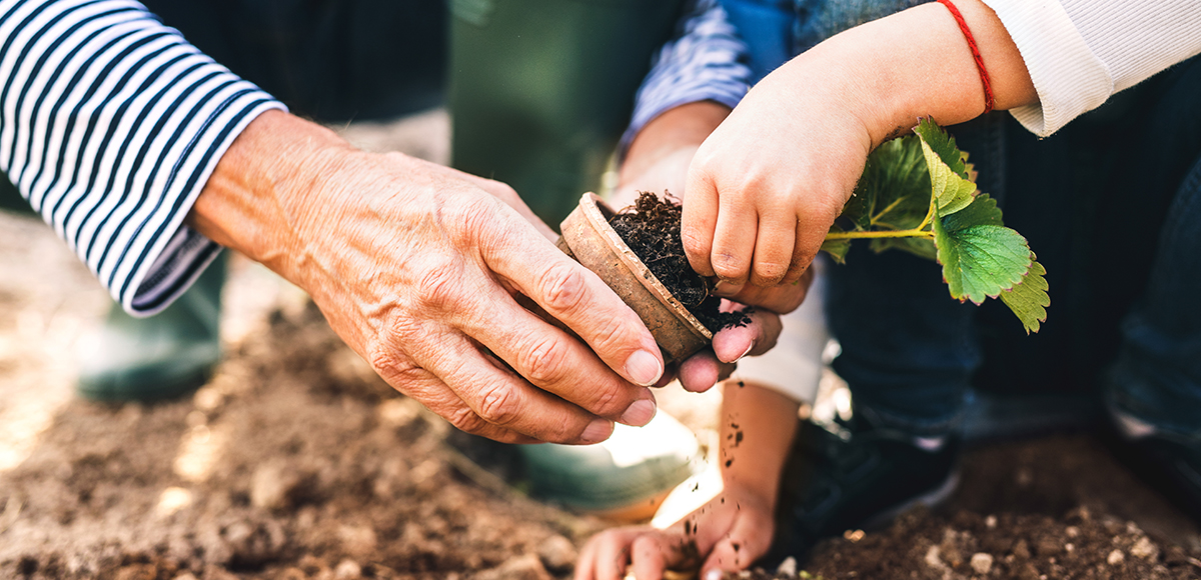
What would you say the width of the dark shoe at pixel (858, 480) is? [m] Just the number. 0.063
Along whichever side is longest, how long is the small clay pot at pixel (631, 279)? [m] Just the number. 0.074
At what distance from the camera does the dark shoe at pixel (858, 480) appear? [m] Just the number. 0.460
